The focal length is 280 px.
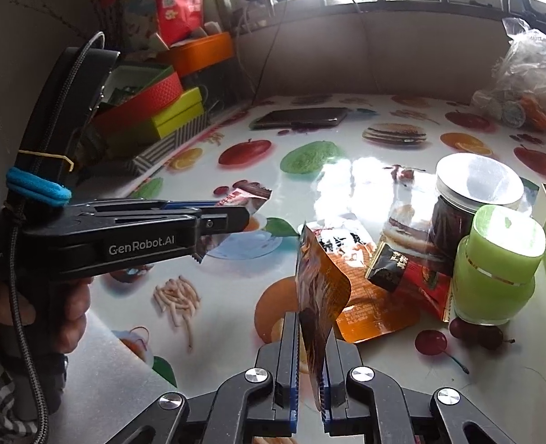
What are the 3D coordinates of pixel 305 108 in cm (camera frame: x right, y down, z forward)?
(5.7, -21.8, 49.9)

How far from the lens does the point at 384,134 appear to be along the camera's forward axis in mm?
361

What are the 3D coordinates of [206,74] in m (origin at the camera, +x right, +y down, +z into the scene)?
(-0.174, -0.370, 0.614)

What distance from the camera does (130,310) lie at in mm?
227

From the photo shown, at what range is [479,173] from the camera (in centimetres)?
15.7

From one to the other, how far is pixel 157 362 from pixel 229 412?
0.15 metres

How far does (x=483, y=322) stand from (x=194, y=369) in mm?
194

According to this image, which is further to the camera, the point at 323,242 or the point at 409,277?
the point at 323,242

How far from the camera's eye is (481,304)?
0.12 m

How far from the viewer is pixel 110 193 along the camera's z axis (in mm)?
494

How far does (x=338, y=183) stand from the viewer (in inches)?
11.40

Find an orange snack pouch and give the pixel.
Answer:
(320,297)

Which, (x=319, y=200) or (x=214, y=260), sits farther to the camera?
(x=319, y=200)

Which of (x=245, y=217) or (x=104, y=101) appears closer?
(x=245, y=217)

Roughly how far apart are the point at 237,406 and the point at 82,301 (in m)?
0.12

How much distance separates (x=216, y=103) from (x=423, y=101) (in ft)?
1.65

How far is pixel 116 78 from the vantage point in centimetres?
55.1

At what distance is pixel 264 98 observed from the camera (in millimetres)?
677
